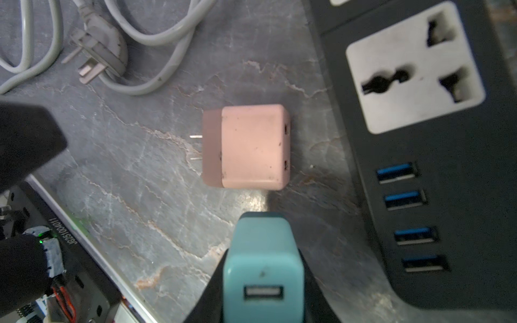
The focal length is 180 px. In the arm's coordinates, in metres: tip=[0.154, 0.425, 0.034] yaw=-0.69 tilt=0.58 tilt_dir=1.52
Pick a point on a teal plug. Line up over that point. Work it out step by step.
Teal plug: at (262, 270)
Where the gripper would land: (272, 239)
Gap right in the picture ≈ 0.015 m (as if seen from straight overhead; perspective puts the point's pixel left of the landing spot)
Gap up in the picture ≈ 0.016 m (as if seen from straight overhead; perspective puts the point's pixel below the landing spot)
Picture right, in the arm's axes = (cos(yaw), sin(yaw)) = (cos(-0.69), sin(-0.69)) = (0.771, -0.637)
Picture up, in the arm's axes = (-sin(yaw), cos(yaw)) = (0.637, 0.771)
Move = gap right · picture right + gap up · picture up = 0.015 · (0.771, -0.637) + 0.016 · (0.637, 0.771) = (0.022, 0.003) m
Goal = tip + move = (0.154, 0.425) + (0.022, 0.003) = (0.176, 0.428) m
Distance to move = √(0.022² + 0.003²) = 0.022 m
Lined up to begin with (within 0.02 m)? 0.022 ≥ 0.02, so no
